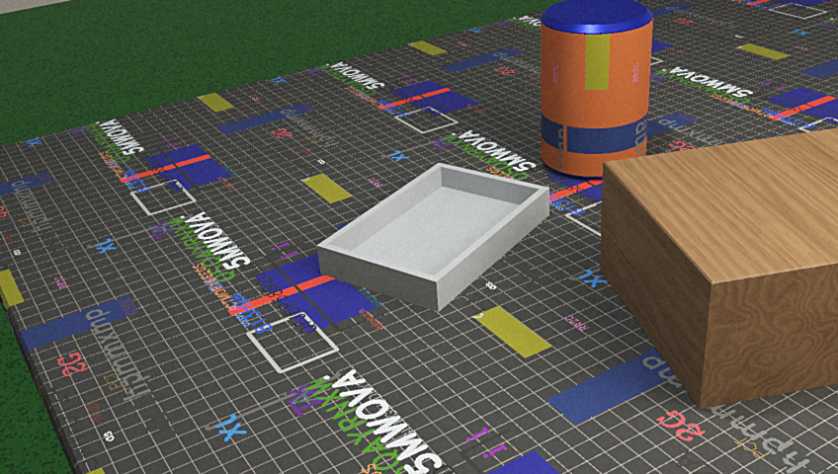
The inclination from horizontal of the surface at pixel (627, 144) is 90°.
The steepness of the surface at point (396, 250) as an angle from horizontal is 0°.
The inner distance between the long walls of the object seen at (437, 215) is 76 mm.
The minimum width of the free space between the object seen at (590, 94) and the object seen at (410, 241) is 51 mm.
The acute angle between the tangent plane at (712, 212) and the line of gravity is 90°.
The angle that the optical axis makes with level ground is 29°.
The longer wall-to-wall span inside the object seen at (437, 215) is 121 mm.
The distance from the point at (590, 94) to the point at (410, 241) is 156 mm.
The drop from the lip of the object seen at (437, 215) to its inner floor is 15 mm.
